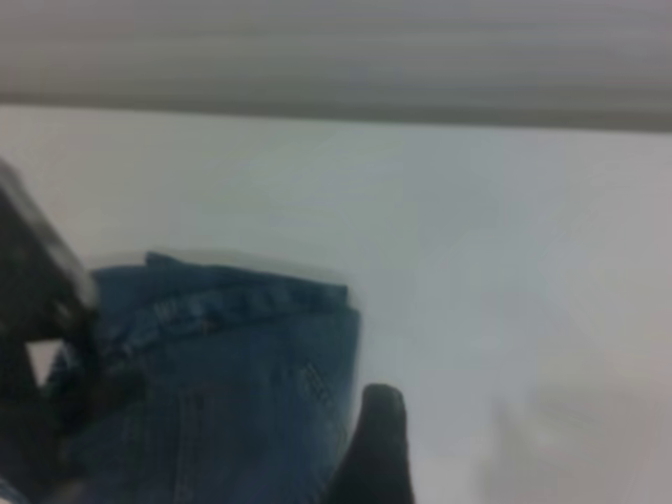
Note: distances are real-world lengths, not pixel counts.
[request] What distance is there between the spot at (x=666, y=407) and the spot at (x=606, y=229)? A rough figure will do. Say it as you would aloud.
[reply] One hundred fifty-five millimetres
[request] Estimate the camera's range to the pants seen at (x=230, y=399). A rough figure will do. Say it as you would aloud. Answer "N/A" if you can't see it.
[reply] Five hundred thirty-five millimetres
